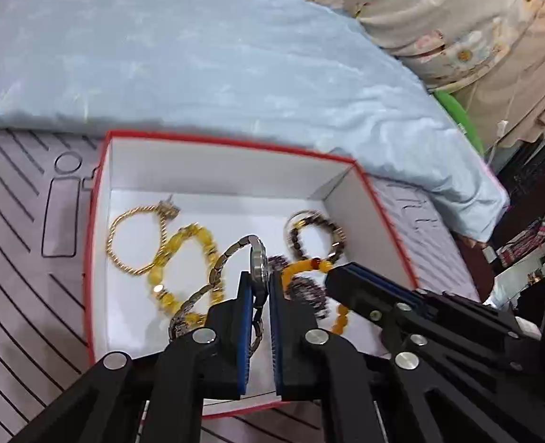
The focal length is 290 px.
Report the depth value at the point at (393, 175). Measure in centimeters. 39.7 cm
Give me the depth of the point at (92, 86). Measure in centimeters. 22.2 cm
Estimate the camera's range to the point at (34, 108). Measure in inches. 7.2 in
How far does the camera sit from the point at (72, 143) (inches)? 8.7 in
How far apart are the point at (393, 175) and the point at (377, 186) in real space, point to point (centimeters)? 4.1 cm
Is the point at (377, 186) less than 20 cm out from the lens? no
